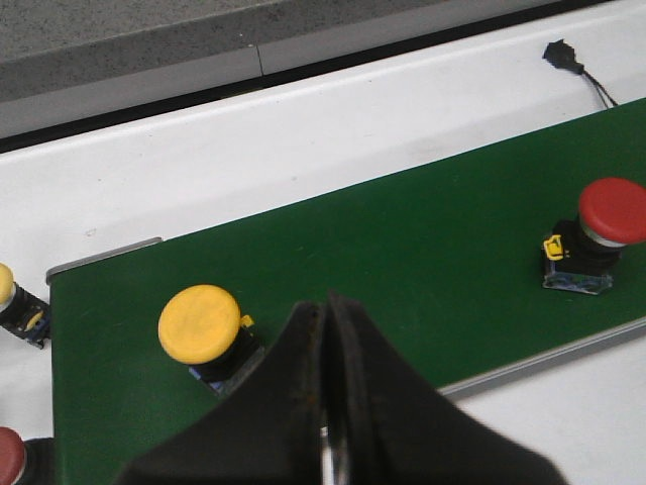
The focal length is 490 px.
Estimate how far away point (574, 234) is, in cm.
27.8
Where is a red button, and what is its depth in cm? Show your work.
Position in the image: (611, 202)
Opposite edges: (612, 178), (612, 240)
Apparent size = 240 - 178 = 62 px
Physical size ≈ 3.3 cm
Distance = focal length · physical size / apparent size = 490 · 3.3 / 62 = 26.1 cm
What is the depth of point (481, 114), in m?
0.459
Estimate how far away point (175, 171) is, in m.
0.448
